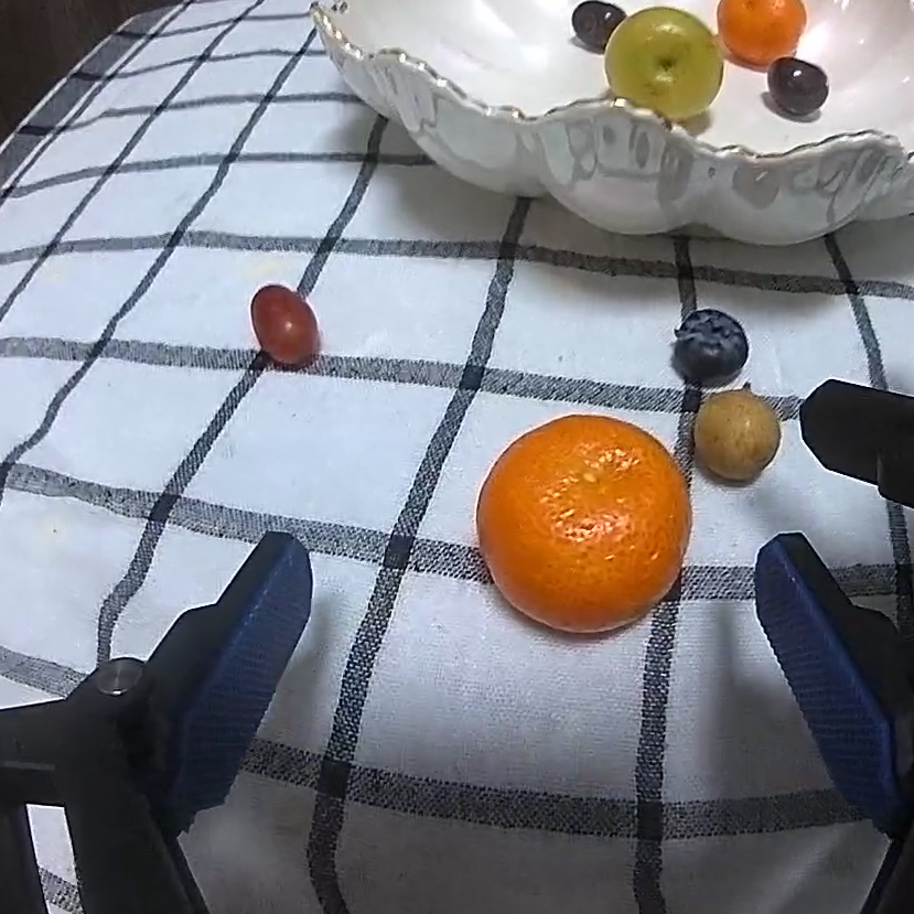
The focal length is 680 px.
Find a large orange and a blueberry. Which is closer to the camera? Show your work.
Large orange: pixel (584, 535), depth ≈ 12.2 cm
Blueberry: pixel (710, 346), depth ≈ 18.0 cm
Compare the depths: 12.2 < 18.0
Closer: large orange
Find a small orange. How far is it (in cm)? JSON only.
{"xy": [761, 21], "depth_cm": 28.6}
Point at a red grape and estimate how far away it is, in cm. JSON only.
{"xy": [283, 325], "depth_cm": 18.1}
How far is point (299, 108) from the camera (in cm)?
28.2
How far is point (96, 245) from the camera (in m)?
0.22
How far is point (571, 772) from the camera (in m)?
0.12
